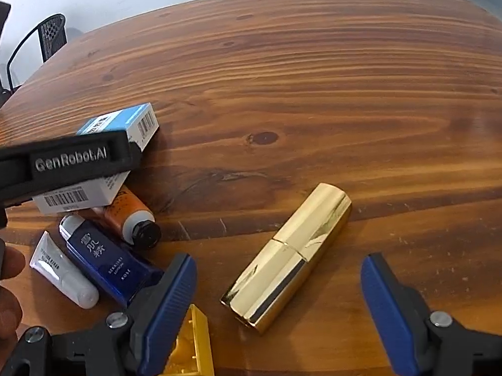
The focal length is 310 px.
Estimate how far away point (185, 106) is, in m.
0.27
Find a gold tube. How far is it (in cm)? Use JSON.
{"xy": [288, 258], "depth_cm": 13.4}
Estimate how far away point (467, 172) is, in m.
0.18
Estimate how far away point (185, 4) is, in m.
0.57
